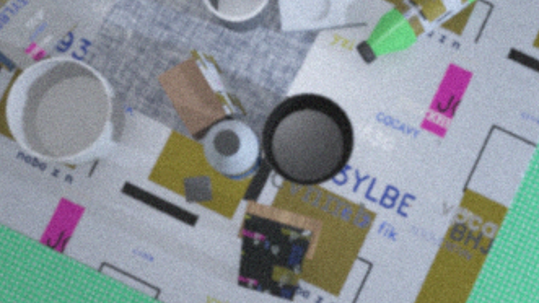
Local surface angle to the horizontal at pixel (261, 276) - 67°
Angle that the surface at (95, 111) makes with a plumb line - 90°
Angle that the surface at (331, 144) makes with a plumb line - 90°
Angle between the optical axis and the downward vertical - 7°
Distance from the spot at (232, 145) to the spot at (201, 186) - 15 centimetres
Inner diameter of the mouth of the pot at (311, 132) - 11 centimetres
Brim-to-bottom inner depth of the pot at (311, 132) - 7 centimetres
